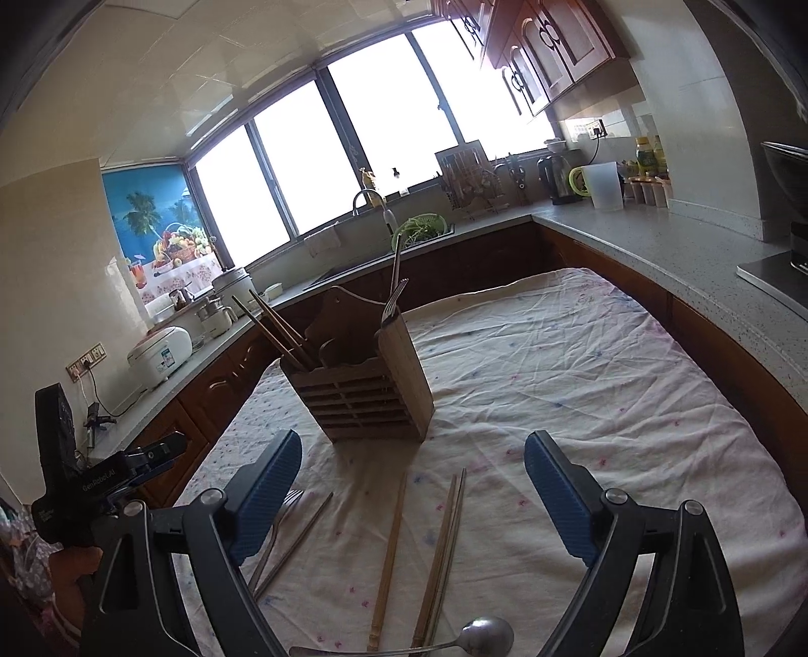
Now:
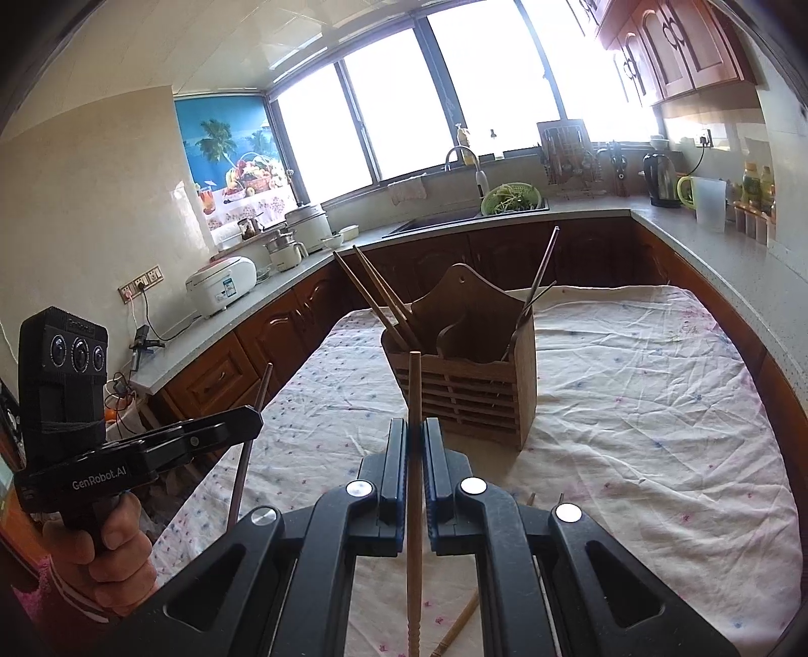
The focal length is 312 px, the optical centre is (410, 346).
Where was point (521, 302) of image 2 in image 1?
[384, 306]
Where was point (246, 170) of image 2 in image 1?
[172, 240]
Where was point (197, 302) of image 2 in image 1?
[140, 376]
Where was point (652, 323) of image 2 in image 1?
[548, 305]
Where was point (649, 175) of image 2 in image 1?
[545, 177]
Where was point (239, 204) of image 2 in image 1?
[168, 276]
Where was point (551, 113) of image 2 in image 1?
[449, 141]
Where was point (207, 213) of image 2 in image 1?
[139, 287]
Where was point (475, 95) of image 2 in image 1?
[376, 137]
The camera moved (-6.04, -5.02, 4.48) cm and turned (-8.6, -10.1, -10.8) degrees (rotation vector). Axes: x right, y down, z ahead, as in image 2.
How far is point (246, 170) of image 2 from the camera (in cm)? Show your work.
Same point in image 1: (172, 240)
Lens distortion: too large to triangulate
Depth ≈ 171.7 cm
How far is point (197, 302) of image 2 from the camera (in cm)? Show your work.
Same point in image 1: (140, 376)
Lens distortion: too large to triangulate
Depth ≈ 118.0 cm
